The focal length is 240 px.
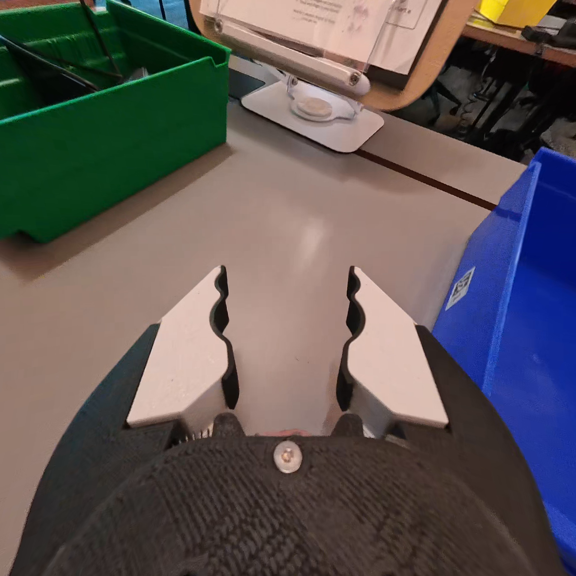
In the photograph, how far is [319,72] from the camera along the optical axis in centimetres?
27.8

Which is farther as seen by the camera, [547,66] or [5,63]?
[547,66]

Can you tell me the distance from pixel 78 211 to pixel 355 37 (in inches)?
13.64

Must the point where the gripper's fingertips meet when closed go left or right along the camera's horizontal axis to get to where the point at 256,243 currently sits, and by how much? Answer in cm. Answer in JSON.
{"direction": "left", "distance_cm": 3.5}

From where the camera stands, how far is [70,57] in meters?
0.319

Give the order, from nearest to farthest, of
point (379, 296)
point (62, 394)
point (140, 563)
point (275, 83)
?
point (140, 563) < point (379, 296) < point (62, 394) < point (275, 83)

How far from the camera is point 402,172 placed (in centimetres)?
37.0

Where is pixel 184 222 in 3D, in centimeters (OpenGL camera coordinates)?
(-11.6, 7.4, -27.2)

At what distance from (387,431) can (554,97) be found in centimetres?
201.2

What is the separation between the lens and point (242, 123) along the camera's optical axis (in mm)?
394

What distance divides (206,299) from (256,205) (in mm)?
224

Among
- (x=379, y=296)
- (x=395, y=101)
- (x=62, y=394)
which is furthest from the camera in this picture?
(x=395, y=101)

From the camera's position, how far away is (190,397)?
6.5cm

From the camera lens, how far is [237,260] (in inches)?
9.94

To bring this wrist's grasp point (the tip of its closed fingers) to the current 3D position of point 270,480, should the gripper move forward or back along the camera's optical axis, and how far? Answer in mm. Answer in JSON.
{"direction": "back", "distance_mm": 107}

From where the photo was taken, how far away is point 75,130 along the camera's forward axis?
20.0 cm

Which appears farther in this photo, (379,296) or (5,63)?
(5,63)

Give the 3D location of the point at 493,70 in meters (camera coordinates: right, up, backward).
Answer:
(0.924, 0.975, -1.084)

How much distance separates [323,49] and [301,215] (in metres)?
0.186

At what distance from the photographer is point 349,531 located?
40mm

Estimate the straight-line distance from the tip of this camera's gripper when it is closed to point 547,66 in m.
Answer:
2.080

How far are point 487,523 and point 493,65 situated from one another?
170.2 cm

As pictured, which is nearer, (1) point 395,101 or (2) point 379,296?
(2) point 379,296

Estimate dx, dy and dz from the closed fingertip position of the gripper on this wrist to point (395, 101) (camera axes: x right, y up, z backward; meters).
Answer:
(0.122, 0.198, -0.123)

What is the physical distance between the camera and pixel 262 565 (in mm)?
37

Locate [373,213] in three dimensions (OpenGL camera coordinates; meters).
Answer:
(0.111, 0.097, -0.315)

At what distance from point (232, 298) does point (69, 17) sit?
41.8 centimetres
